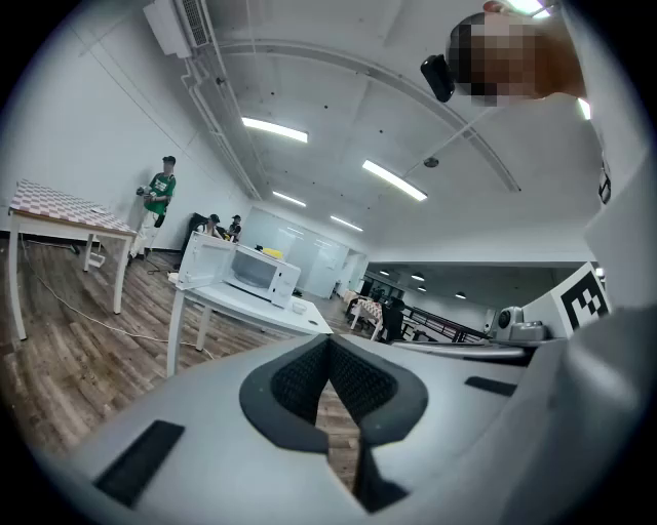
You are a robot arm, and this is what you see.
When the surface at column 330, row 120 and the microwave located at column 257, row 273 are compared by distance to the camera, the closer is the microwave located at column 257, row 273.
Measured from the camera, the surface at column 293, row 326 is 0.72m away.
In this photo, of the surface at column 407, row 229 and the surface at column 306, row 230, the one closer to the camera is the surface at column 407, row 229.
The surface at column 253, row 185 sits 4.69m from the camera.
